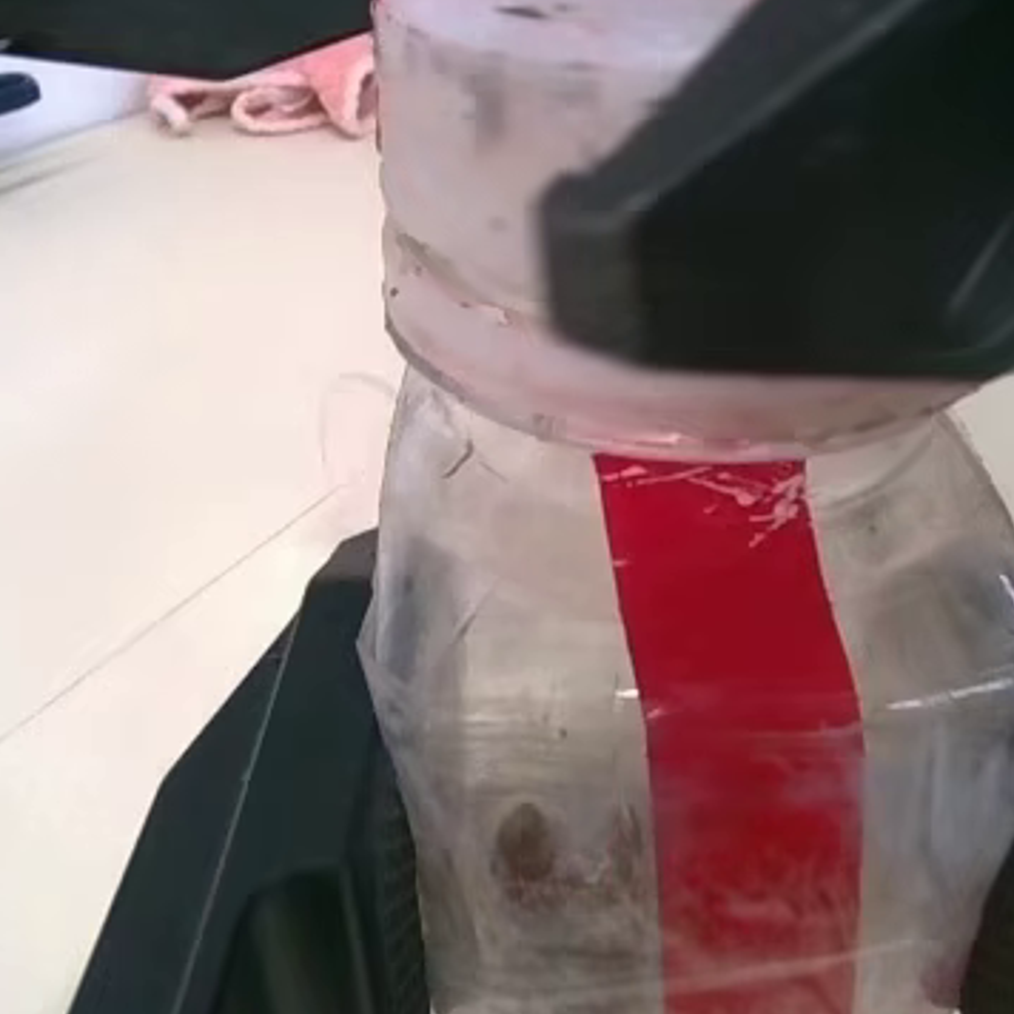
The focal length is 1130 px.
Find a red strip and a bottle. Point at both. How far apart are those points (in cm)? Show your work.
Red strip: at (753, 716), depth ≈ 5.8 cm
Bottle: at (716, 659), depth ≈ 5.9 cm
Gap in the image plane ≈ 0.3 cm
Depth gap = 5.9 - 5.8 = 0.1 cm
Distance = √(gap in the image plane² + depth gap²) = √(0.3² + 0.1²) = 0.3 cm
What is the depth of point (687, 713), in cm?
5.8
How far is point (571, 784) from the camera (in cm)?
6.0
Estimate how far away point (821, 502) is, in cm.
6.2
